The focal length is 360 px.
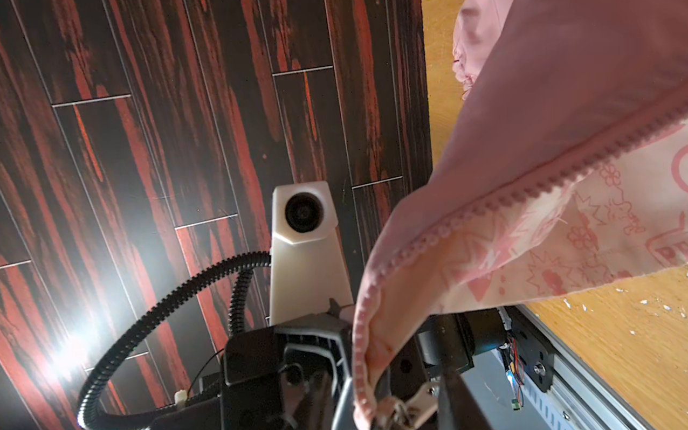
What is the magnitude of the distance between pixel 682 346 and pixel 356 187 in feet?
1.845

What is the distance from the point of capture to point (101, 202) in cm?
67.1

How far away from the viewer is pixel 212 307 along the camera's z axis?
2.576 ft

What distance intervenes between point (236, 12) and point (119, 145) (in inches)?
11.34

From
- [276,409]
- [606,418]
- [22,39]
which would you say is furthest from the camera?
[22,39]

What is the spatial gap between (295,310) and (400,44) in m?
0.603

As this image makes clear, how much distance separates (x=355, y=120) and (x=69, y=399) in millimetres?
761

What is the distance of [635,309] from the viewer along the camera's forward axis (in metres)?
0.298

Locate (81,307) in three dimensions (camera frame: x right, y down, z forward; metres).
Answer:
(-0.477, 0.156, 0.733)

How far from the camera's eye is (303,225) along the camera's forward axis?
0.201 m

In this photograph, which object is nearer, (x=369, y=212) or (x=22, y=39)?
(x=22, y=39)

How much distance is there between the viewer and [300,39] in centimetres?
63.3

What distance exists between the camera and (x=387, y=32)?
0.655m

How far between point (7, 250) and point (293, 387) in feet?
2.430

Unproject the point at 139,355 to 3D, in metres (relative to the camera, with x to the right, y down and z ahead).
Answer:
(-0.403, 0.260, 0.794)

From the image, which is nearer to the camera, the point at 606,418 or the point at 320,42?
the point at 606,418

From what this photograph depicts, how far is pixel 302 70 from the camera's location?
65.2 centimetres

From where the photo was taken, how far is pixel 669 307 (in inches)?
10.47

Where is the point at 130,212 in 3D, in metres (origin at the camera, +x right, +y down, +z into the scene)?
(-0.374, -0.008, 0.686)

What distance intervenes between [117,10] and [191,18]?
10.4 centimetres

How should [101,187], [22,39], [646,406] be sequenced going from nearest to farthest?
[646,406] → [22,39] → [101,187]

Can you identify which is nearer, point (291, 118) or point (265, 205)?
point (291, 118)

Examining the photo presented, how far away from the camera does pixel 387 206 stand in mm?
783
